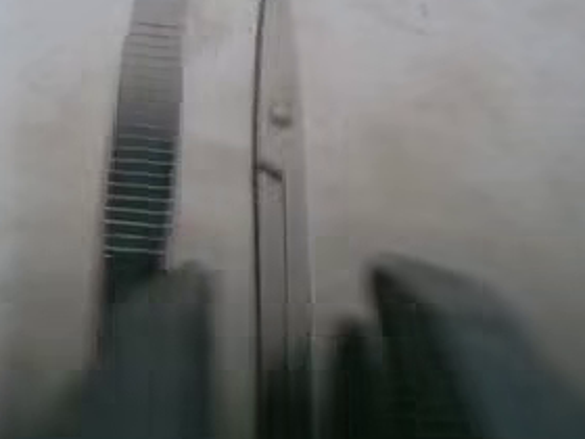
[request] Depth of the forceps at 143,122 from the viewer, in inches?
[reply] Roughly 4.8 in.
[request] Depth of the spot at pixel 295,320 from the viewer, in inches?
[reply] Roughly 4.3 in.
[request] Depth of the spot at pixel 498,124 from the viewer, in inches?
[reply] Roughly 5.1 in.
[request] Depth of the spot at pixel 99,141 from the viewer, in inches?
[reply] Roughly 4.7 in.
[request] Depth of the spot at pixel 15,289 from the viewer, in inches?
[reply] Roughly 4.2 in.
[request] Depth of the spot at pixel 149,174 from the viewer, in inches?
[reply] Roughly 4.6 in.
